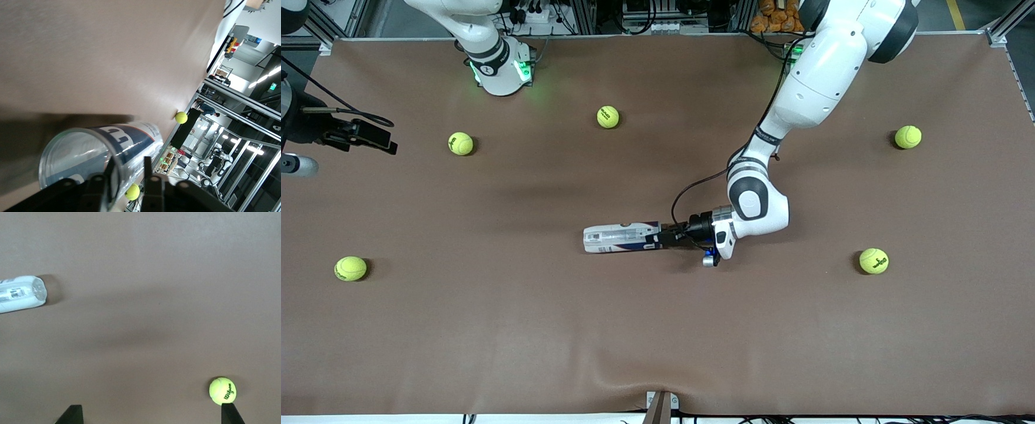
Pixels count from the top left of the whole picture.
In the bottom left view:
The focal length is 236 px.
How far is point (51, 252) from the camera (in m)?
0.56
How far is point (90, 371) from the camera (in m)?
0.64
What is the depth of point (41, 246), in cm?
55.2
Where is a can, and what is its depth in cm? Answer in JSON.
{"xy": [9, 295], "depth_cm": 51.9}
